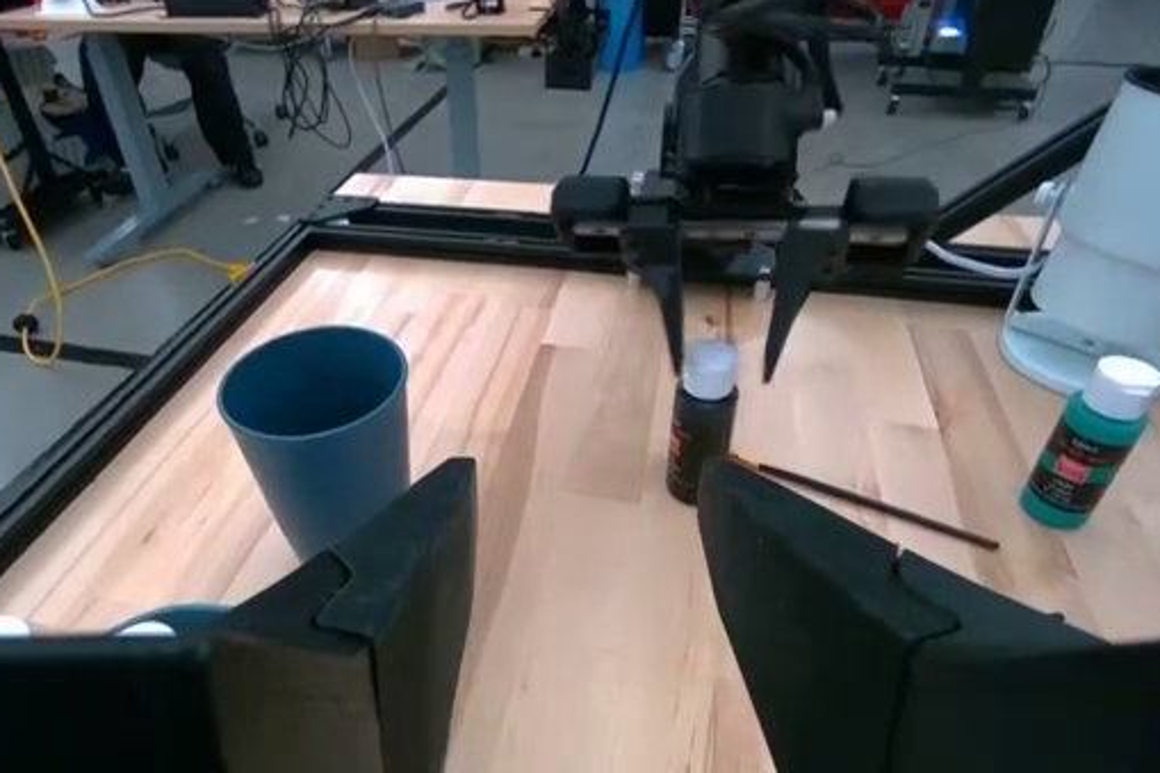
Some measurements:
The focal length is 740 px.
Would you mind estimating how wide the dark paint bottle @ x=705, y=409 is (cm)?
3.3 cm
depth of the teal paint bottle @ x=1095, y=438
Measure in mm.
374 mm
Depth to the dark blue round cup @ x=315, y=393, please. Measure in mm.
376 mm
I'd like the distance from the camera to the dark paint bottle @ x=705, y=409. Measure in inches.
15.4 in
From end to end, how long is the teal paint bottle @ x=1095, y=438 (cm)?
9.9 cm
